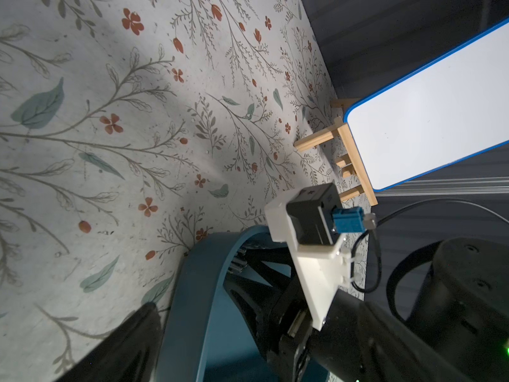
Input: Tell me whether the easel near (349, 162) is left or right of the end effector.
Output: Right
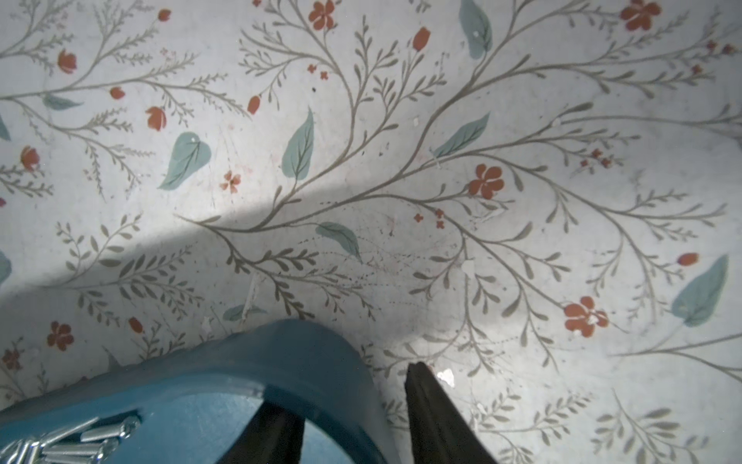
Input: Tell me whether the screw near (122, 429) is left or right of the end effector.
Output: Left
